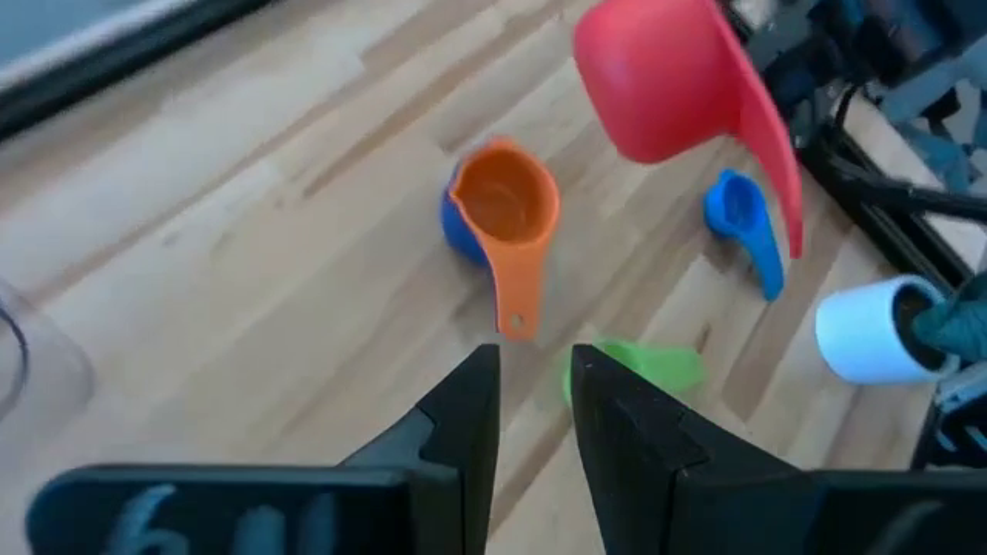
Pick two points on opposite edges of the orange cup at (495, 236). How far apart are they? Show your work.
Actual size ≈ 7.9 cm
Edges: (444, 226), (548, 247)
Size in pixels = √((548 − 444)² + (247 − 226)²) = 106 px
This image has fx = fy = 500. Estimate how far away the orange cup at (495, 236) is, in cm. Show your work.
Distance from the camera = focal length × actual size ÷ size in pixels = 500 × 7.9 ÷ 106 = 37.3 cm
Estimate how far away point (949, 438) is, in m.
0.548
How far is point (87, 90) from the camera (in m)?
0.330
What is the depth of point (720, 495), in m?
0.049
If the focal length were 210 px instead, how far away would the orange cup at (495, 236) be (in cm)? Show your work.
Distance from the camera = focal length × actual size ÷ size in pixels = 210 × 7.9 ÷ 106 = 15.7 cm
